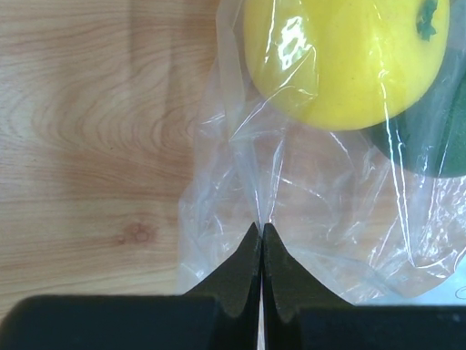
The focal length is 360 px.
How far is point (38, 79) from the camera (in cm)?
13.1
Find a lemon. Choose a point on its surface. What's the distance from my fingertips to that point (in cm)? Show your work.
Where the fingertips would meet: at (261, 233), depth ≈ 14.9 cm
Lemon: at (346, 37), depth ≈ 12.7 cm
Forward = object depth - fingertip depth = 12.7 - 14.9 = -2.2 cm
Right of the fingertips ≈ 3.0 cm
Down from the fingertips ≈ -7.3 cm
Straight-line distance = sqrt(forward^2 + right^2 + down^2) = sqrt((-2.2)^2 + 3.0^2 + (-7.3)^2) = 8.2 cm
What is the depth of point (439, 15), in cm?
13.1
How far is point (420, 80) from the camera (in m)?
0.137
